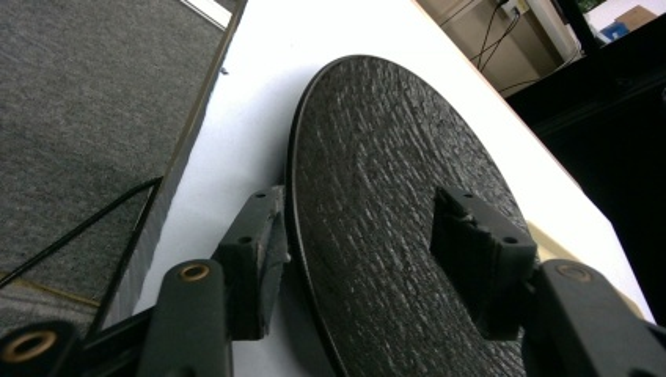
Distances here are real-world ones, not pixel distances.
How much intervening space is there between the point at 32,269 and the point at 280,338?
62.4 centimetres

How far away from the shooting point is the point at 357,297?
4.79 inches

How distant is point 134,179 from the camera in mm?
679

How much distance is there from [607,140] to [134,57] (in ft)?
4.748

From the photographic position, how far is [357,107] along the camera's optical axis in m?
0.162

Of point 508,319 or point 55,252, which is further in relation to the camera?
point 55,252

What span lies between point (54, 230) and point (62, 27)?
17.03 inches

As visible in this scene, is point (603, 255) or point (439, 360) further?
point (603, 255)

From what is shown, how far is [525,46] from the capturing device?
4.407 ft

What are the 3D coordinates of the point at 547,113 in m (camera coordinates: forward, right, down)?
(1.268, 0.801, -0.281)

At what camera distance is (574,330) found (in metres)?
0.050

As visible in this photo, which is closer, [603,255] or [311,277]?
[311,277]

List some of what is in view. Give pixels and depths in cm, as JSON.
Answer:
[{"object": "plate", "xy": [393, 181], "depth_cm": 17.0}]

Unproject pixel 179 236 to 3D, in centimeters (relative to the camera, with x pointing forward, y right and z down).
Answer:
(9.6, -4.3, 1.3)

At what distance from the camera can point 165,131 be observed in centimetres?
76.4

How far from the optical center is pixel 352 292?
0.121 meters

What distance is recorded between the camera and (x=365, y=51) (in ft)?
0.736

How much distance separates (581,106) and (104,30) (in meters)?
1.444
